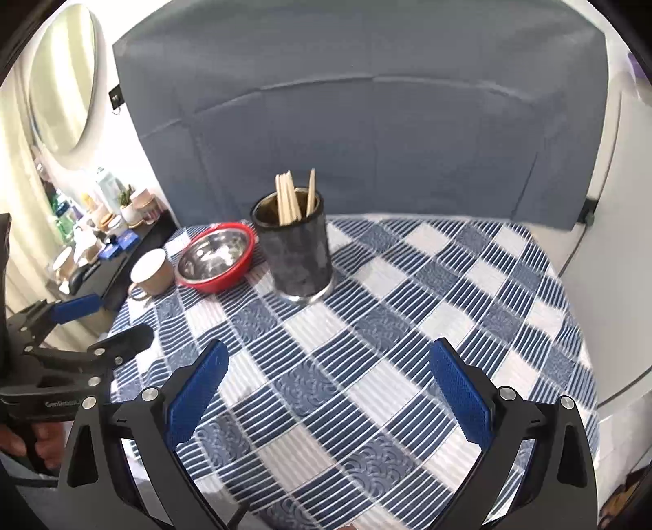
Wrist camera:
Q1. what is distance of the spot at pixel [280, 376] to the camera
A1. approximately 336 mm

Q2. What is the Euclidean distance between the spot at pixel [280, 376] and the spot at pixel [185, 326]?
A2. approximately 219 mm

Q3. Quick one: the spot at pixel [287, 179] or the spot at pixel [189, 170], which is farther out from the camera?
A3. the spot at pixel [189, 170]

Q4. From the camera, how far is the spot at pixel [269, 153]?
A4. approximately 473 mm

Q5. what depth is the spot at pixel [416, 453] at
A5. approximately 235 mm

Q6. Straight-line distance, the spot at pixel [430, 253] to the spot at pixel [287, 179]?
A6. approximately 304 mm

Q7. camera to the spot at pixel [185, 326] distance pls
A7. approximately 414 mm

